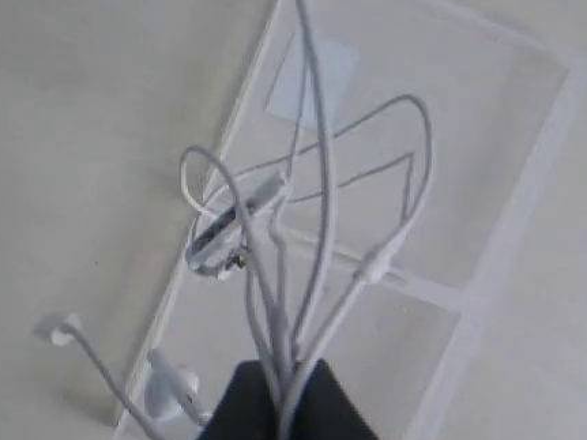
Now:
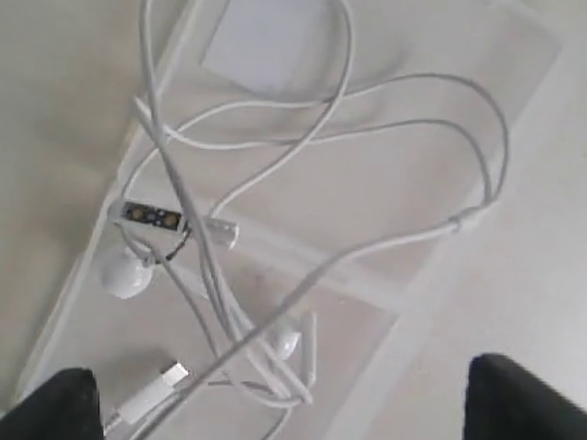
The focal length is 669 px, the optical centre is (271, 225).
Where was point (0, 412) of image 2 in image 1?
[110, 425]
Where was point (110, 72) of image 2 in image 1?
[192, 123]
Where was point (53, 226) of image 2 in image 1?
[151, 254]
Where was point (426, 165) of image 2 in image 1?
[463, 180]
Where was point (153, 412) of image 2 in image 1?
hidden
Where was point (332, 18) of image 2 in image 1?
[367, 64]
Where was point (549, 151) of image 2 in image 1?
[572, 160]
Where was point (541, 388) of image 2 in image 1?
on the gripper
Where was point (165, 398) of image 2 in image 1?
hidden
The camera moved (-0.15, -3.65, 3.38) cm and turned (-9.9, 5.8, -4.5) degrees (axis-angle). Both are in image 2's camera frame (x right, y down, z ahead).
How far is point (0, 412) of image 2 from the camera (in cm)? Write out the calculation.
In image 1: (110, 425)
Lens distortion: small
Without the rotation = (110, 425) rotated by (9.9, -5.8, 4.5) degrees = (32, 293)
Shift in y = 293 - 412 = -119 px
Pixels from centre = 293 - 225 = 68 px
Depth = (focal length × move down - pixels from centre × move ahead) / shift = (669 × (-3.65) - 68 × 3.38) / (-119) = (-2441.85 - 229.84) / (-119) = -2671.69 / (-119) = 22.5 cm
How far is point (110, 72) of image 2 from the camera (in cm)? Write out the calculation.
In image 1: (192, 123)
Lens distortion: small
Without the rotation = (192, 123) rotated by (9.9, -5.8, 4.5) degrees = (131, -12)
Shift in y = -12 - 72 = -84 px
Pixels from centre = -12 - 225 = -237 px
Depth = (focal length × move down - pixels from centre × move ahead) / shift = (669 × (-3.65) - (-237) × 3.38) / (-84) = (-2441.85 - (-801.06)) / (-84) = -1640.79 / (-84) = 19.5 cm
